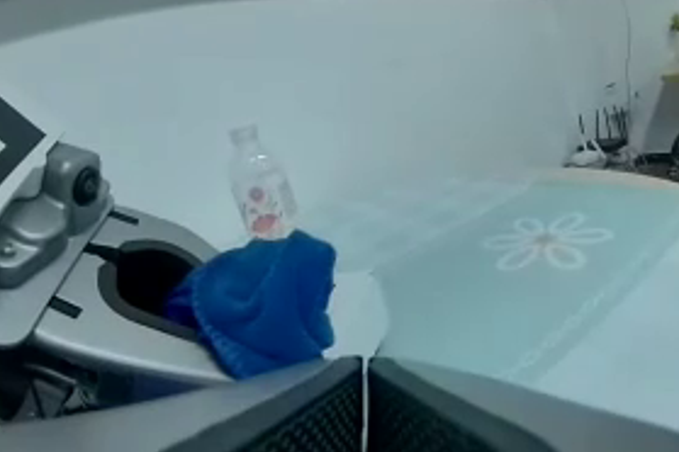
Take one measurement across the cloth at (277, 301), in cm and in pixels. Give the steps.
Physical size ~ 5.6 cm
Opposite edges: (194, 323), (331, 287)
Size in pixels = sqrt((331 - 194)**2 + (323 - 287)**2) = 142 px
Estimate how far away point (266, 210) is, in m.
0.483
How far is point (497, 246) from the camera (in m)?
0.449
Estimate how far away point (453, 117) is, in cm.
135.8
